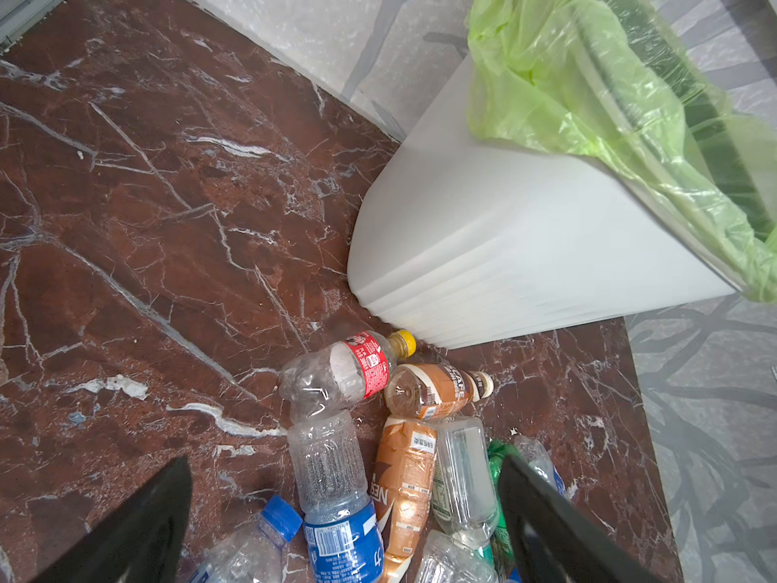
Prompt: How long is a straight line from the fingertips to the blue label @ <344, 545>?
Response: approximately 21.2 centimeters

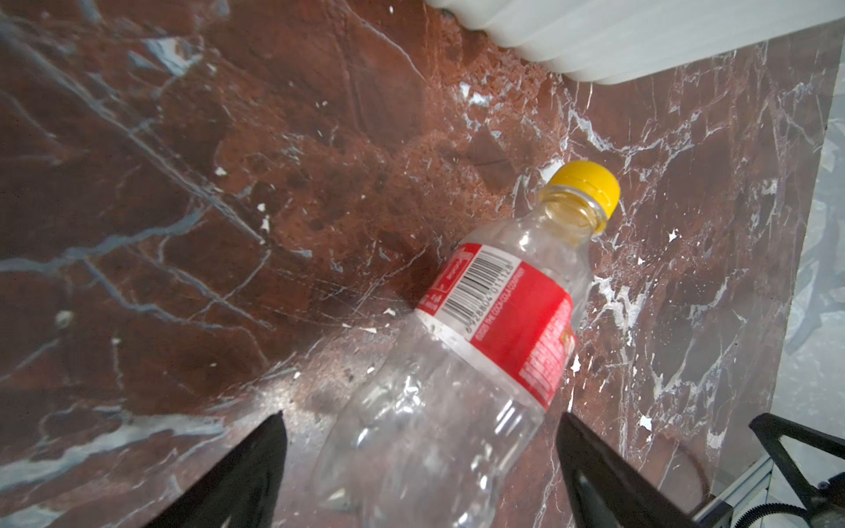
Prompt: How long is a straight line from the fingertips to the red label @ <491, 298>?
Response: approximately 4.8 centimeters

